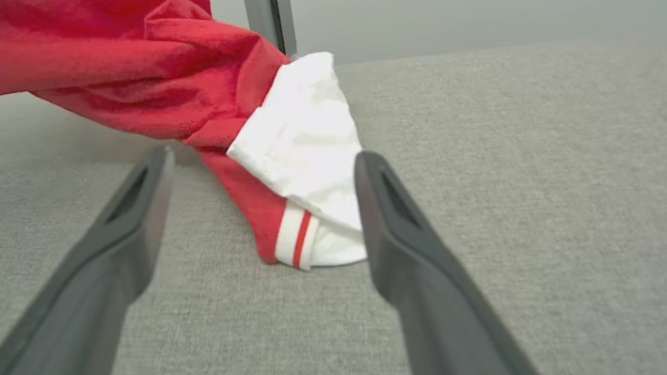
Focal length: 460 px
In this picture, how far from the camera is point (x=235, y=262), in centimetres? 22.3 cm
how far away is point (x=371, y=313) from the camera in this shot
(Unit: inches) 7.9 in
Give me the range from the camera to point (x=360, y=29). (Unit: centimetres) 64.2 cm
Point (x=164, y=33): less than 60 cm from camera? yes
